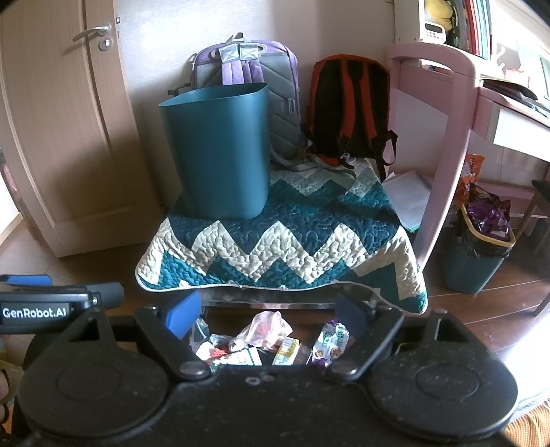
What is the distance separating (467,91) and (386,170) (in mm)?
476

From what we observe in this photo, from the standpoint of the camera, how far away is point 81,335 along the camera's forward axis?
0.066m

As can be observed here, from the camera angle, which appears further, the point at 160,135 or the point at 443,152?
the point at 160,135

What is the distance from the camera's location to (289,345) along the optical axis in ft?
2.289

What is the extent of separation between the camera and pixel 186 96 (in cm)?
57.0

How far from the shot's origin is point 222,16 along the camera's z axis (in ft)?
2.120

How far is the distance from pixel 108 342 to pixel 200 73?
0.747 meters

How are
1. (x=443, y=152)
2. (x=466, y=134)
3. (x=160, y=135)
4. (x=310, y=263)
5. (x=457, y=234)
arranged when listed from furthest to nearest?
(x=160, y=135), (x=457, y=234), (x=310, y=263), (x=443, y=152), (x=466, y=134)

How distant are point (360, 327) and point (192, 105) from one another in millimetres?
466

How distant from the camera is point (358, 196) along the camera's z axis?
25.80 inches

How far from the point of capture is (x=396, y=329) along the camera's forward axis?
7.3 cm

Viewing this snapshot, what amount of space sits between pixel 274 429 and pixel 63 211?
1.390 meters

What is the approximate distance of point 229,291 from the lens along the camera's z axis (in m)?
0.792

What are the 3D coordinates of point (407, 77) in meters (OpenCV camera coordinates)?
(0.432, -0.478, 0.599)

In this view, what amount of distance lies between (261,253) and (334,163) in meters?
0.402

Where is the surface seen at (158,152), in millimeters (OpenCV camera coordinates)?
(-463, -345, 1001)

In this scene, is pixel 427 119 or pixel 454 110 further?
pixel 427 119

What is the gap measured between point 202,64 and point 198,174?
0.353 m

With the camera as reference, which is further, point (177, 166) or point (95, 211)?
point (95, 211)

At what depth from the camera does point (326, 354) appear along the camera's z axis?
0.687m

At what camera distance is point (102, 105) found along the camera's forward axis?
29.46 inches

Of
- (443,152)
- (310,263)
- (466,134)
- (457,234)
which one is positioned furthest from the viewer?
(457,234)

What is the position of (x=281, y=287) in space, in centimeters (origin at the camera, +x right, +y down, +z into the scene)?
(3.8, 14.4, 67.5)
